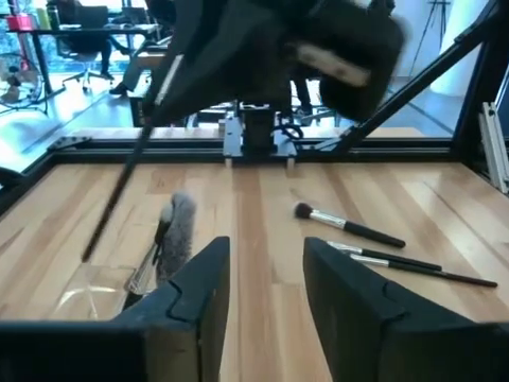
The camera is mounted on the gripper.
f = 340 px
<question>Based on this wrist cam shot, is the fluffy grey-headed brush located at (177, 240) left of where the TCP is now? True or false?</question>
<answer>true</answer>
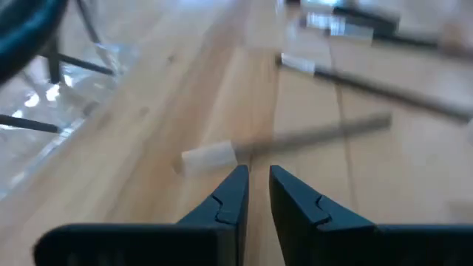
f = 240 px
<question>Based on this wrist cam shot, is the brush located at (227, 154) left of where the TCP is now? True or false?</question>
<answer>true</answer>
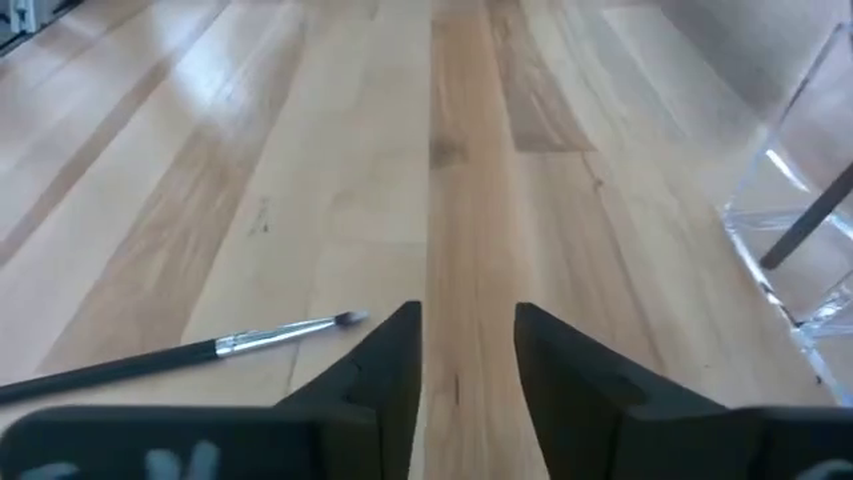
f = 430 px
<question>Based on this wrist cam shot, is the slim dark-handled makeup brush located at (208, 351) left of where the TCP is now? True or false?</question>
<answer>true</answer>
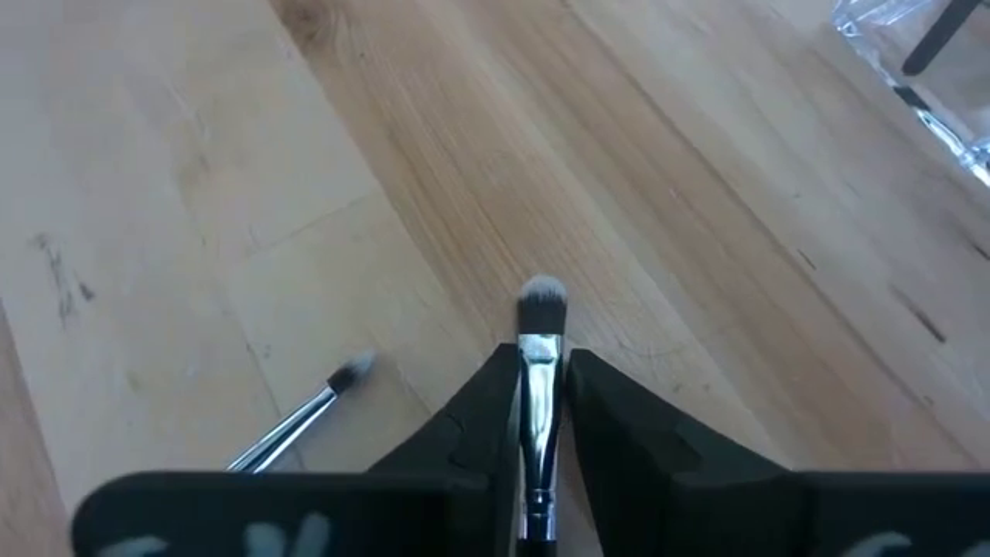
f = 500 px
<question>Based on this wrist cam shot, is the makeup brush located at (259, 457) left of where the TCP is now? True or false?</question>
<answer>true</answer>
